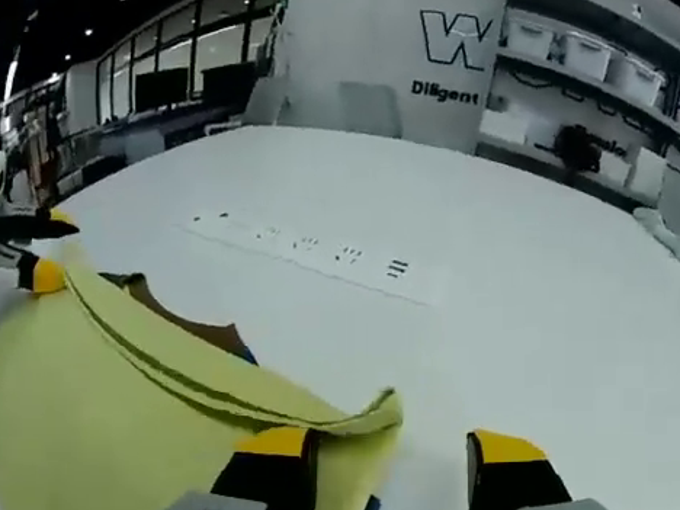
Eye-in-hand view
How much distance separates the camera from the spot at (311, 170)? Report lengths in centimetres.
Around 47.2 cm.
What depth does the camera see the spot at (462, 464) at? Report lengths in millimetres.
Around 108 mm.
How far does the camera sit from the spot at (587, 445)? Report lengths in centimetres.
Around 10.1 cm.
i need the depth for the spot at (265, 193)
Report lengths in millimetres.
Around 381 mm.
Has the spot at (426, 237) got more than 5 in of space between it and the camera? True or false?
True.
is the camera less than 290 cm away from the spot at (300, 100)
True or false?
True.
